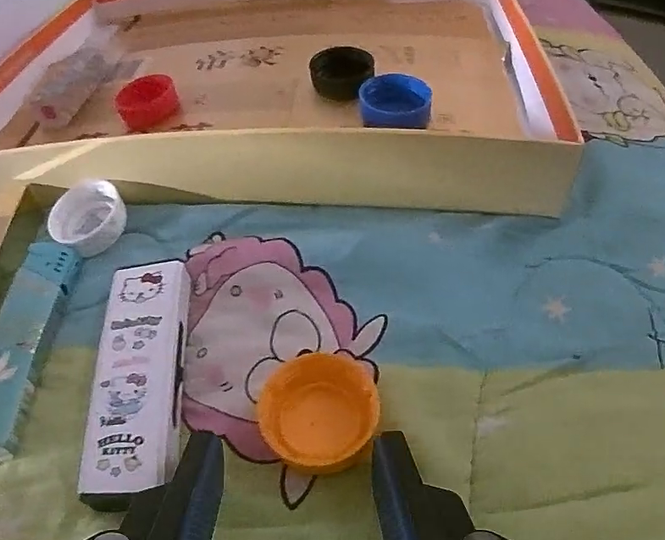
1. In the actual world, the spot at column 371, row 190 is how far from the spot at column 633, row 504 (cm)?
13.0 cm
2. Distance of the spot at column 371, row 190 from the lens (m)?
0.180 m
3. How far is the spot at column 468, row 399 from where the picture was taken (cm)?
13.5 cm
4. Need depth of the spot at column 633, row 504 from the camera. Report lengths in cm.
11.0 cm
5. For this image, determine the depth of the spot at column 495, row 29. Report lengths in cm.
27.6 cm
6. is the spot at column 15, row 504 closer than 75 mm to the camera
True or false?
false
